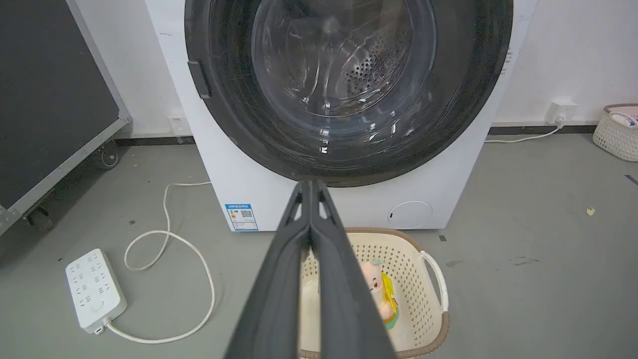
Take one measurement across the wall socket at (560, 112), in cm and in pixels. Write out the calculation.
Real size: about 11.8 cm
Endpoints: (547, 112), (575, 112)
Size in pixels = 575 - 547 = 28 px
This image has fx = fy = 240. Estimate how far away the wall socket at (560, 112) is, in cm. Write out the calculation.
Distance from the camera = focal length * real size / size in pixels = 240 * 11.8 / 28 = 101.1 cm
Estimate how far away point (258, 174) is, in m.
0.564
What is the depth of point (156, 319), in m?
0.553
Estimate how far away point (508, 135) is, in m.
1.075
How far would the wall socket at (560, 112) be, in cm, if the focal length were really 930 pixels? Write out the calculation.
Distance from the camera = focal length * real size / size in pixels = 930 * 11.8 / 28 = 391.9 cm
